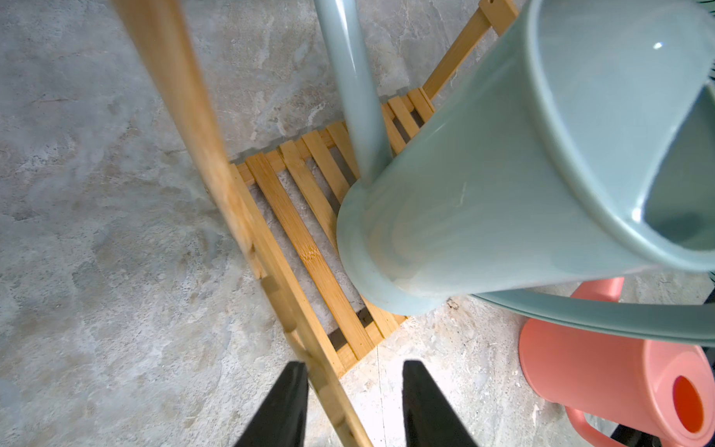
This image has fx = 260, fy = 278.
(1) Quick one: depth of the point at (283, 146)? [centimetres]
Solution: Roughly 26.7 cm
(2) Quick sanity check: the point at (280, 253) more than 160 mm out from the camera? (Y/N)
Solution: Y
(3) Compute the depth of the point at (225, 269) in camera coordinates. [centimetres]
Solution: Roughly 23.9 cm
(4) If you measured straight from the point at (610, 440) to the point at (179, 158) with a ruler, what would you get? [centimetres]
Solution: Roughly 50.6 cm
